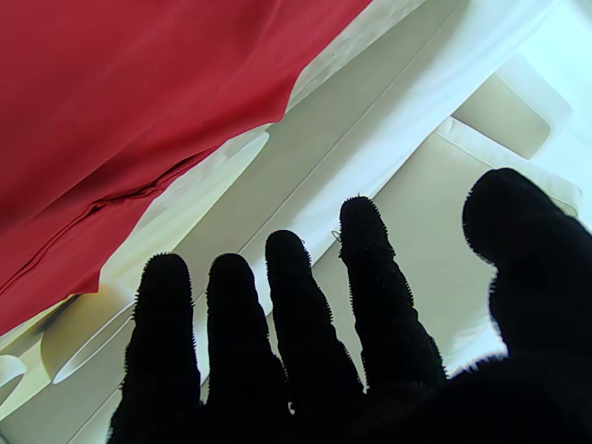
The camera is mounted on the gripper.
[request] So how far is the spot at pixel (107, 99) from the spot at pixel (528, 127)? Report lengths in millimeters. Don't use digits.
[reply] Five hundred twenty-four millimetres.
[request] Which of the two, the spot at pixel (23, 145) or the spot at pixel (414, 100), is further from the camera?
[reply] The spot at pixel (414, 100).
[request] Tell me the distance from the camera to the spot at pixel (9, 79). Report lengths in millimeters. Don't use digits.
[reply] One hundred forty-five millimetres.
